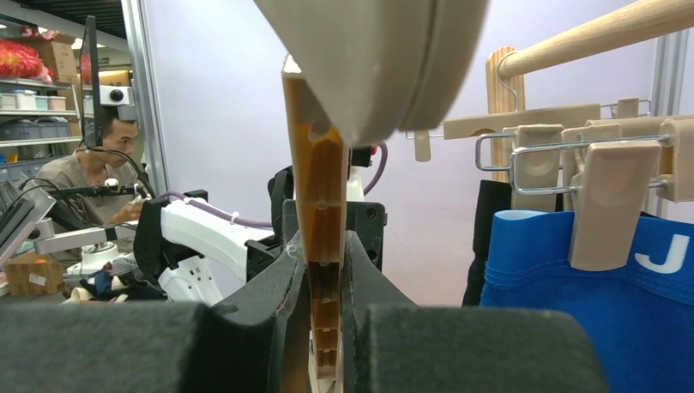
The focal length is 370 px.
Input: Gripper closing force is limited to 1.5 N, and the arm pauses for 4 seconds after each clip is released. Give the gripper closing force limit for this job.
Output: The gripper closing force is limited to 1.5 N.
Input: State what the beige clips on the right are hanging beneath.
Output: A wooden bar.
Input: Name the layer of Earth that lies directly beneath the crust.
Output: The mantle.
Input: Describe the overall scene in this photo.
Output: A dark gripper holds an upright orange-brown piece in front of a pale wall, with a white robot arm behind it. On the right, blue fabric hangs from beige clips below a wooden bar. On the left, a person sits near shelves stocked with boxes and containers.
Input: Give the range difference of point (35,24) relative to point (328,315). Give it in centimetres. Round it. Tell me briefly.
Output: Roughly 340 cm farther from the camera.
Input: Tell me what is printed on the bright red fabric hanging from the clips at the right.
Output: The hanging fabric is blue, with a white J-like mark.
Input: What's the z-distance of point (220,93) from the camera? Give it in centimetres. Round it. Tell me briefly.
Output: Approximately 75 cm.
Input: Check: the blue underwear at (601,305) nearer than 8 cm to camera? Return a boolean.
Output: false
Input: Estimate how far from the lens point (645,367) is. Give it in centimetres. Round it. Tell me briefly.
Output: Roughly 14 cm.
